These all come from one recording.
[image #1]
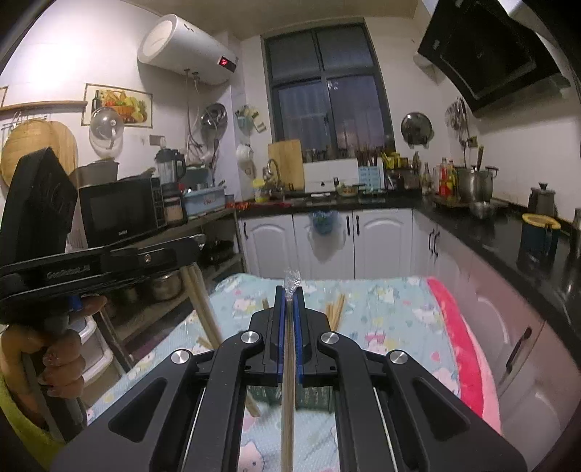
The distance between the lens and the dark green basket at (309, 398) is 0.3 metres.
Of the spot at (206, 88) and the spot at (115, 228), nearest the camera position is the spot at (115, 228).
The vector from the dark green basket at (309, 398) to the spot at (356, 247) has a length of 1.3 metres.
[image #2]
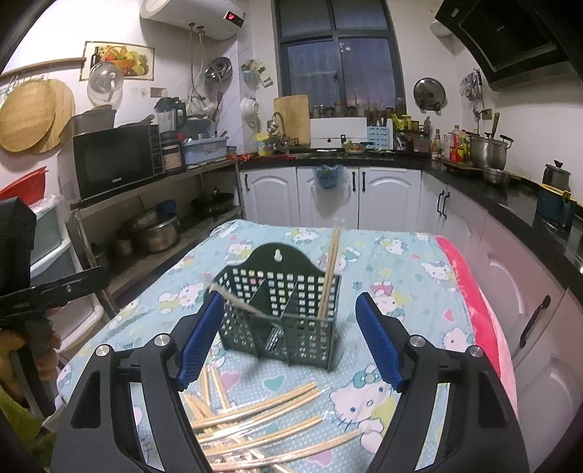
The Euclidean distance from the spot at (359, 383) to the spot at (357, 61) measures 2.3 metres.
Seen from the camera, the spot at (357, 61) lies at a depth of 1.5 metres.
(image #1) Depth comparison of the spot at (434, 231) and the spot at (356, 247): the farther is the spot at (356, 247).
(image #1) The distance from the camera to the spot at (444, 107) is 1.4 metres.
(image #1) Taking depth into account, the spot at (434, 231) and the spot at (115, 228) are 1.4 metres apart.
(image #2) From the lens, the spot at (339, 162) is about 1.3 metres away.
